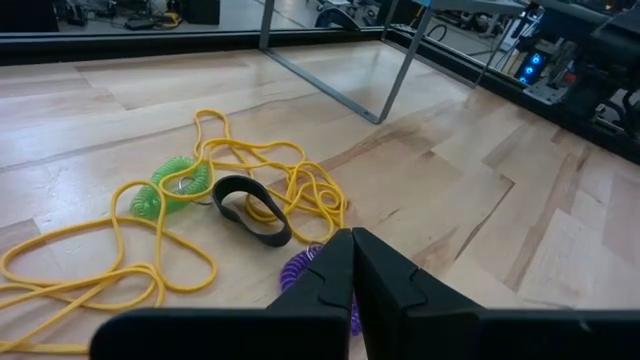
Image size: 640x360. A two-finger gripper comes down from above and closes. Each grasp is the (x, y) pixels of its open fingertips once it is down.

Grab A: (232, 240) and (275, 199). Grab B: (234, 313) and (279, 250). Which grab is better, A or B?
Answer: A

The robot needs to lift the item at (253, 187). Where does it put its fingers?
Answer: [[228, 239], [275, 198]]

